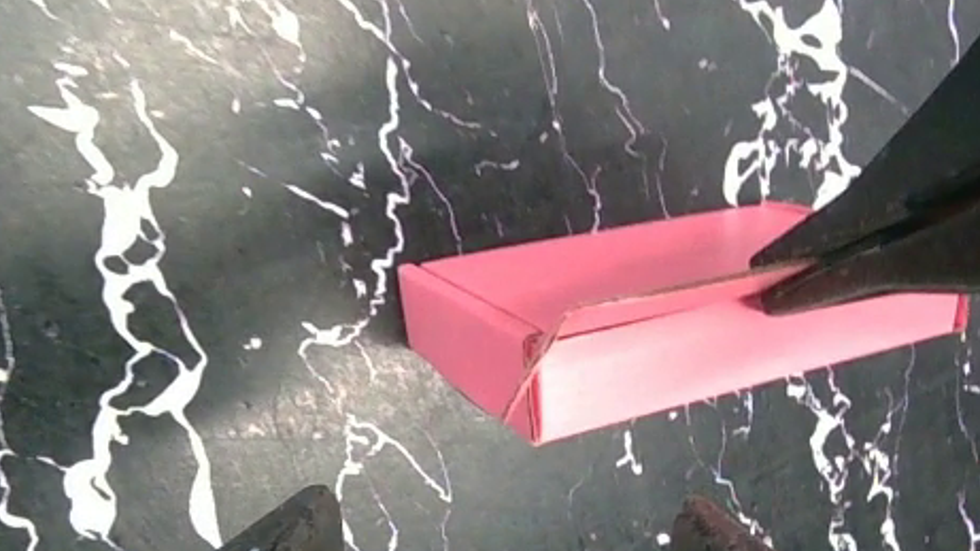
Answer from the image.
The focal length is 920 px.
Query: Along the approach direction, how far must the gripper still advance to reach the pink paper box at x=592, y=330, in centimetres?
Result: Around 4.9 centimetres
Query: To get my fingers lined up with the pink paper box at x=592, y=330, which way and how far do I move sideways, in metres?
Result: Right: 0.018 metres
